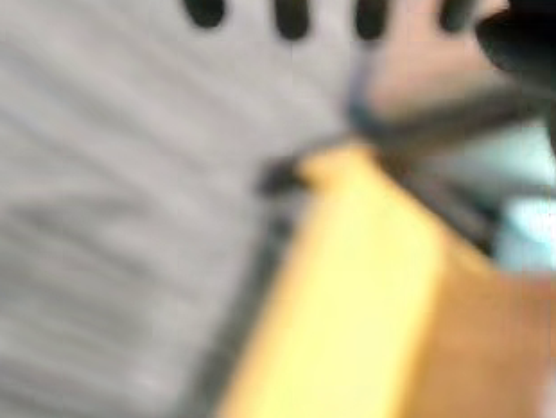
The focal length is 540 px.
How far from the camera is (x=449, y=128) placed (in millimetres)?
442

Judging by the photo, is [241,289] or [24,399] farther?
[241,289]

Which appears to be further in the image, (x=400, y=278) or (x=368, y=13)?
(x=400, y=278)

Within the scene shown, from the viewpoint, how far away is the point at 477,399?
1.509 feet

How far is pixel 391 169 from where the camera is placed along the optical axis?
0.50 meters

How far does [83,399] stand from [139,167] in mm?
224

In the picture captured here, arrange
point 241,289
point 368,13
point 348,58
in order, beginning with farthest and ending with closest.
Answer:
1. point 348,58
2. point 241,289
3. point 368,13

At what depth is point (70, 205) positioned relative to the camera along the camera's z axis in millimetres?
535

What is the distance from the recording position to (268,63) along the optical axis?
70.2cm

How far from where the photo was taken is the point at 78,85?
0.55 m

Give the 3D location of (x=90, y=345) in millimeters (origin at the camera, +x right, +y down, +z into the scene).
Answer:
(-173, 125, 533)

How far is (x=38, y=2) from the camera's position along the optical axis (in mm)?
539

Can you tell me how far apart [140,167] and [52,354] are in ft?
0.63

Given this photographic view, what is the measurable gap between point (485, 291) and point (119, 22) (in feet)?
1.55

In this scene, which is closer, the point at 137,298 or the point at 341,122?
the point at 137,298

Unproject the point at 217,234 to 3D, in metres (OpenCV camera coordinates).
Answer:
(-0.067, 0.027, 0.623)

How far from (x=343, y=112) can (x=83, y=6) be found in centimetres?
35.7

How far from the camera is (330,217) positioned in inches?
19.56

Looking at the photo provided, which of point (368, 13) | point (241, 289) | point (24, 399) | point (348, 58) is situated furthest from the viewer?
point (348, 58)

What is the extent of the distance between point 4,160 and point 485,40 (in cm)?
51.7

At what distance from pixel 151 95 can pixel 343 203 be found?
0.26 metres

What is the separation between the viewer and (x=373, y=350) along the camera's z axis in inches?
19.38

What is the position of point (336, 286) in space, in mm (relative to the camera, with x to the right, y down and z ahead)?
(52, 66, 481)
